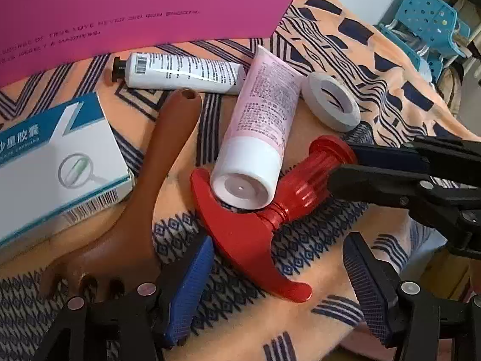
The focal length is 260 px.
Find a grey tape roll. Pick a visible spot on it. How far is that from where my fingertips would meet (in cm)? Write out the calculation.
Where the fingertips would meet: at (278, 238), depth: about 13.1 cm
Grey tape roll: at (333, 101), depth: about 21.4 cm
Forward = object depth - fingertip depth = 21.4 - 13.1 = 8.3 cm
Right of the fingertips: about 4.6 cm
Down from the fingertips: about -9.4 cm
Distance = sqrt(forward^2 + right^2 + down^2) = sqrt(8.3^2 + 4.6^2 + (-9.4)^2) = 13.4 cm
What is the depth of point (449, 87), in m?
0.955
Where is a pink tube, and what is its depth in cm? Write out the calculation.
Pixel: (261, 122)
Edge pixels: (230, 122), (287, 139)
Size in the image = sqrt((287 - 230)^2 + (139 - 122)^2) = 59 px
Physical size: about 3.3 cm
Distance = focal length * physical size / size in the image = 260 * 3.3 / 59 = 14.5 cm
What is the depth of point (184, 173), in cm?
13.8
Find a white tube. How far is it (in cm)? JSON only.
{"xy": [180, 73], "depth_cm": 15.6}
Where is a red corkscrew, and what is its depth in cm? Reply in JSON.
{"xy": [244, 236], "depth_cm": 12.2}
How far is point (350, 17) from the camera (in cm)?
38.9
